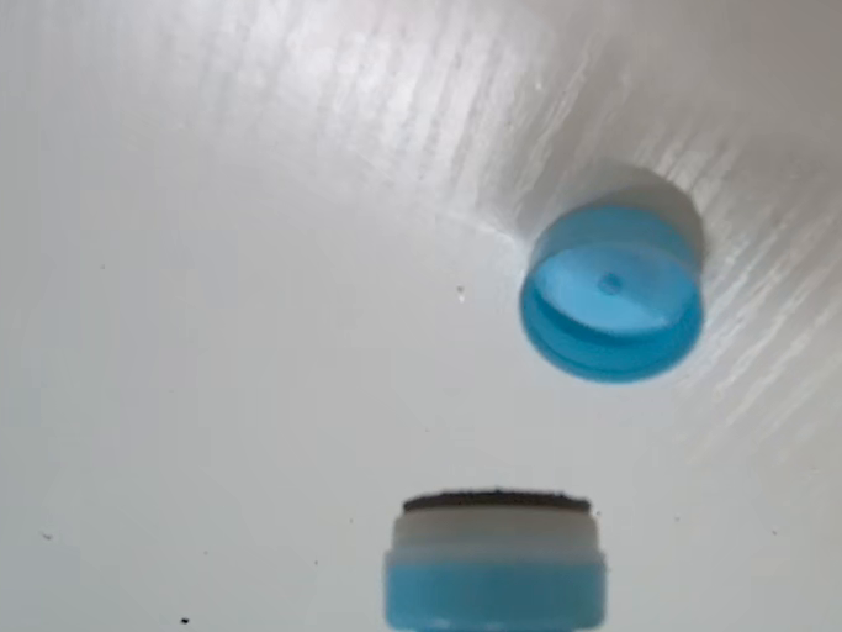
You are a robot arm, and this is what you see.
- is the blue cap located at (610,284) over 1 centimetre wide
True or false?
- True.
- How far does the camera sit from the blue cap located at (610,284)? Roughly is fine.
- Measured from the camera, the blue cap located at (610,284) is 11 centimetres away.
